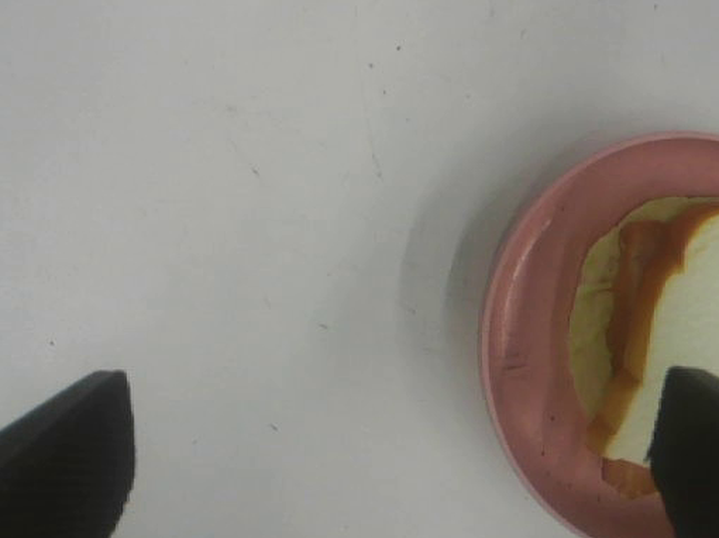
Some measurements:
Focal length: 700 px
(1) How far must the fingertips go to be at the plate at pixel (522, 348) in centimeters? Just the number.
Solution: 24.3
